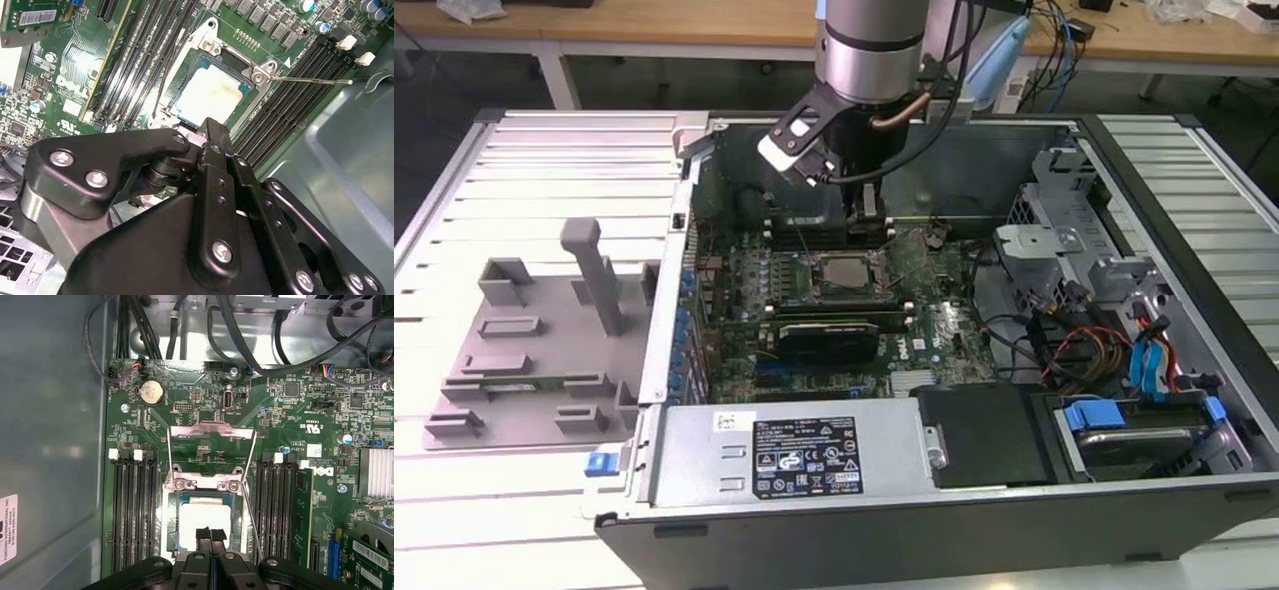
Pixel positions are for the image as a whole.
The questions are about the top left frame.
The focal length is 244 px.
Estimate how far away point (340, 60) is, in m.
0.186
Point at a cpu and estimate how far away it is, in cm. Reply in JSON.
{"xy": [209, 92], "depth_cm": 19.4}
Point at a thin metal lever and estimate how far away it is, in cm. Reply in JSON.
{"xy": [311, 80], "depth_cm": 19.3}
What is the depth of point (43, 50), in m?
0.184
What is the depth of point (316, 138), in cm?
21.0
